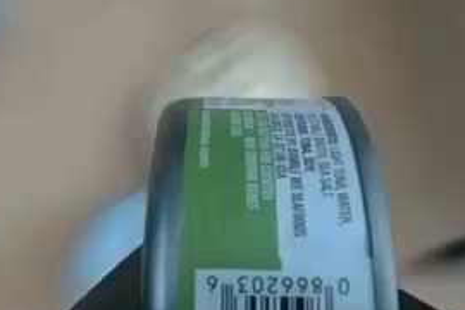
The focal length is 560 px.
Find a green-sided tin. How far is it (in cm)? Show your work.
Location: (271, 285)
Endpoints: (143, 289), (395, 289)
Apparent span = 395 - 143 = 252 px
Actual span ~ 3.3 cm
Depth = focal length * actual span / apparent span = 560 * 3.3 / 252 = 7.3 cm
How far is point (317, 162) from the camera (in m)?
0.081
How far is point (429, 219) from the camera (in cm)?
40.5
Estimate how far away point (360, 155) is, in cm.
8.3
